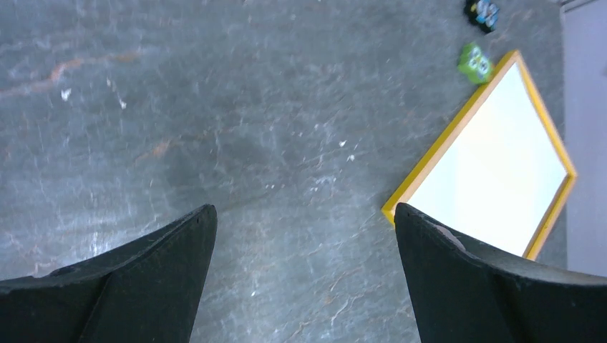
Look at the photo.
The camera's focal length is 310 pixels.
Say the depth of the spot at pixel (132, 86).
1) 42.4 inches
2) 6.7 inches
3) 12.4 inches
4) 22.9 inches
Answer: 3) 12.4 inches
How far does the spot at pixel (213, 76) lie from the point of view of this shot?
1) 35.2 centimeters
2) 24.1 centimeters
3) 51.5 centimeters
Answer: 1) 35.2 centimeters
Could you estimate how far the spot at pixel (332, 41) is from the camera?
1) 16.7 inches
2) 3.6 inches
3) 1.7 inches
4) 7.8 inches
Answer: 1) 16.7 inches
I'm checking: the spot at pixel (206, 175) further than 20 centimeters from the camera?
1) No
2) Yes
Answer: 2) Yes
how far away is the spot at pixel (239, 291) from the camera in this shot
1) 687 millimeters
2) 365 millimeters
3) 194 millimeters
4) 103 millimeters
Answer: 2) 365 millimeters
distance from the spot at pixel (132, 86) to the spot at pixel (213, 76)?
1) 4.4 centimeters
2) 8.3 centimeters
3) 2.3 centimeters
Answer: 2) 8.3 centimeters
